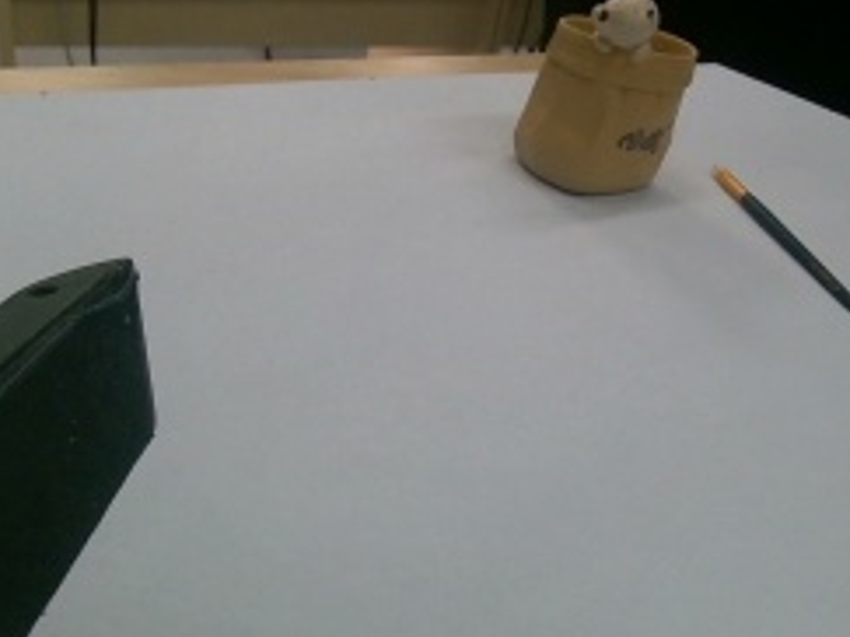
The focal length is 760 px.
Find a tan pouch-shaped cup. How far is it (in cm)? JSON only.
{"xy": [596, 127], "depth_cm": 37.9}
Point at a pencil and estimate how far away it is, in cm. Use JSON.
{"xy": [725, 176], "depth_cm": 44.8}
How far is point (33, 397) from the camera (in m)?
0.068
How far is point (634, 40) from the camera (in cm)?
35.4
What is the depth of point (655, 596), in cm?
19.3
